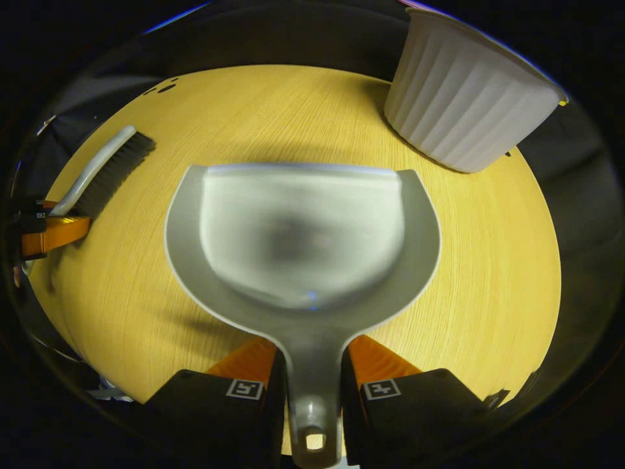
Input: How long would a straight line from the spot at pixel [279, 141] to the grey plastic dustpan at pixel [301, 241] be?
(A) 86 millimetres
(B) 143 millimetres
Output: B
Input: What's the range from the camera to the grey plastic dustpan at pixel [301, 241]?
(A) 116 millimetres
(B) 168 millimetres
Output: B
Input: Has the spot at pixel [200, 117] got more than 110 millimetres of space between it and the camera?
(A) No
(B) Yes
Output: B
Input: Estimate the distance between the camera and the spot at pixel [334, 202].
(A) 58 millimetres
(B) 178 millimetres
(C) 102 millimetres
Output: B
Input: Quick one: the spot at pixel [279, 141] or the spot at pixel [268, 90], which is farther out from the camera?
(A) the spot at pixel [268, 90]
(B) the spot at pixel [279, 141]
Output: A
Input: is the camera less than 430 millimetres away from the spot at pixel [288, 187]
(A) No
(B) Yes
Output: B
Input: Depth reading at the spot at pixel [219, 149]?
(A) 211 millimetres
(B) 101 millimetres
Output: A
